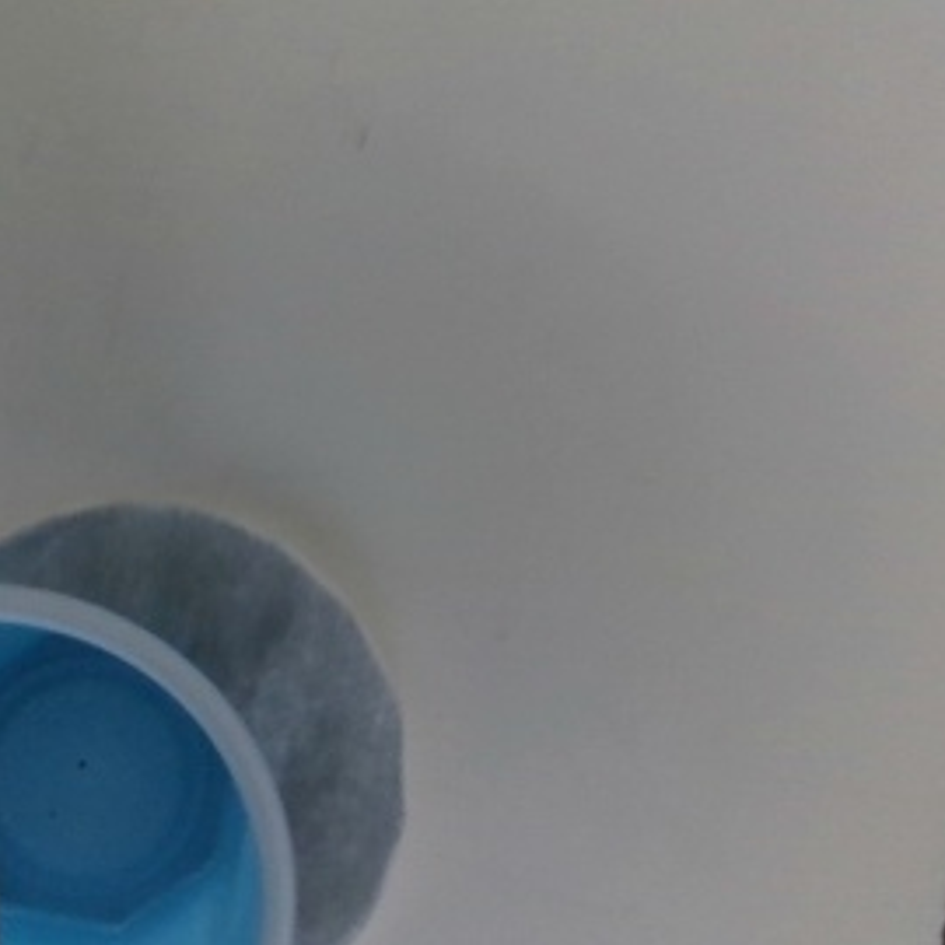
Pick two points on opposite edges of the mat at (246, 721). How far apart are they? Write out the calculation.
Real size ≈ 8.0 cm
Edge pixels: (80, 513), (381, 891)
Apparent size = √((381 − 80)² + (891 − 513)²) = 483 px
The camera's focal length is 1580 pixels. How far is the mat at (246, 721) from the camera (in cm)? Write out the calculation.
Distance = focal length × real size ÷ apparent size = 1580 × 8.0 ÷ 483 = 26.2 cm
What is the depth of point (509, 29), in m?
0.261
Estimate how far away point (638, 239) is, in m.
0.262
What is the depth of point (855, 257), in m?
0.262
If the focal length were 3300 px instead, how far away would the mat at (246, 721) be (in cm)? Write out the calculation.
Distance = focal length × real size ÷ apparent size = 3300 × 8.0 ÷ 483 = 54.7 cm
